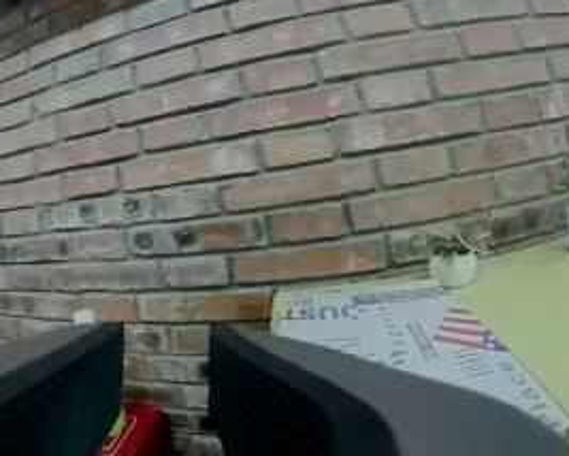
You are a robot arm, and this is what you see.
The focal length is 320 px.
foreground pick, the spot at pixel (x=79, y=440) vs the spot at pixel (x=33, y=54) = The spot at pixel (x=79, y=440)
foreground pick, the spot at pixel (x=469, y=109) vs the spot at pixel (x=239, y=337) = The spot at pixel (x=239, y=337)
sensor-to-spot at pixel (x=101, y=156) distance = 486mm
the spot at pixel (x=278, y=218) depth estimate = 506mm
